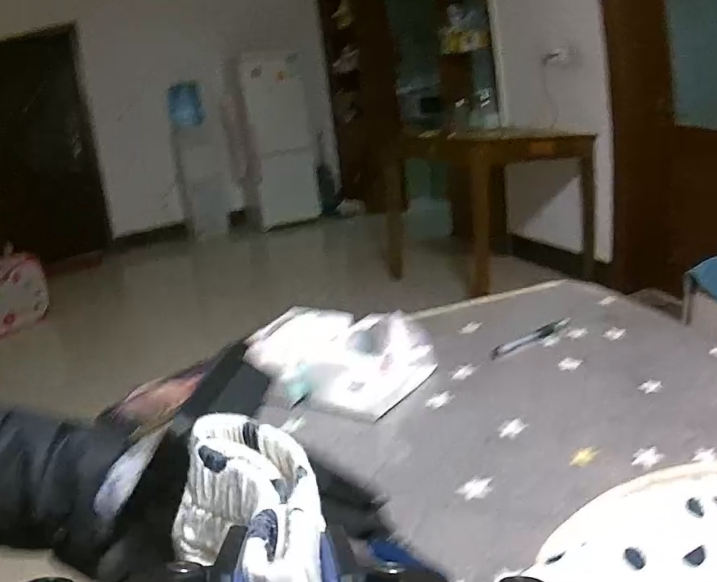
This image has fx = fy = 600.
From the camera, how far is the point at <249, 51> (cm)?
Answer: 454.3 cm
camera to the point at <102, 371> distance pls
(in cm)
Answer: 239.9 cm
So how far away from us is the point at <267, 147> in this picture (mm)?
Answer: 4494 mm
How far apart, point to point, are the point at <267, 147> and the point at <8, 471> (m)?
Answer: 4.371 m
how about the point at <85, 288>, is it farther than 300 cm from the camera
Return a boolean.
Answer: true
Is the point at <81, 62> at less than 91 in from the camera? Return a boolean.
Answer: false
